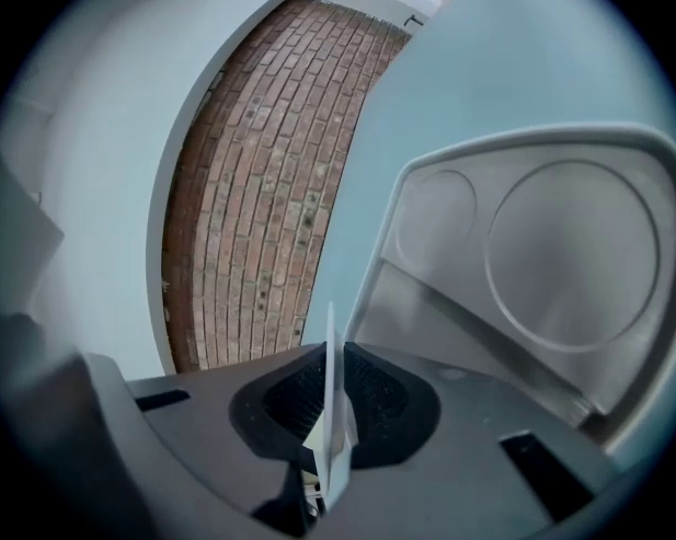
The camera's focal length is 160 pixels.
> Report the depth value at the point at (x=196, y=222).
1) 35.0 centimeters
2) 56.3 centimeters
2
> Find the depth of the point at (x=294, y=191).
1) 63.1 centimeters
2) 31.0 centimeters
1
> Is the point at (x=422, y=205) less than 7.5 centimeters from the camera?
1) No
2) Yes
1
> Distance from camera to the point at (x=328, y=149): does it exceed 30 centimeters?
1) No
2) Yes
2
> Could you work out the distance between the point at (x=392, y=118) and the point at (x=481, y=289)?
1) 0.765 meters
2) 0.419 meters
2
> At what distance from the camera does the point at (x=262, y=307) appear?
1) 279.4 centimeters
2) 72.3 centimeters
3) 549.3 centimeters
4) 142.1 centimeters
2
